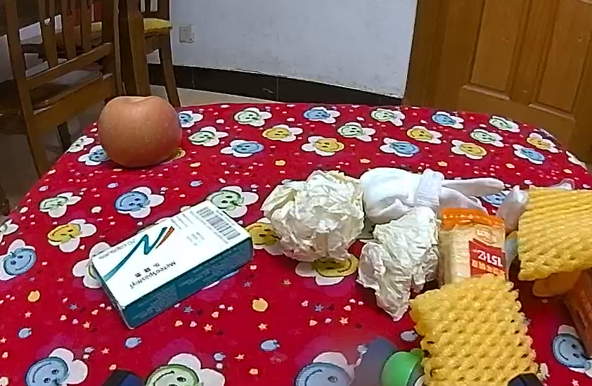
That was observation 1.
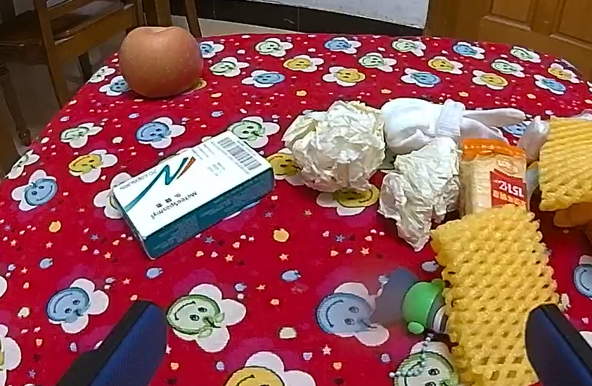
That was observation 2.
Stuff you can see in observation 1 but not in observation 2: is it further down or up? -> up
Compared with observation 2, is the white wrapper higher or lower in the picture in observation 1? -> lower
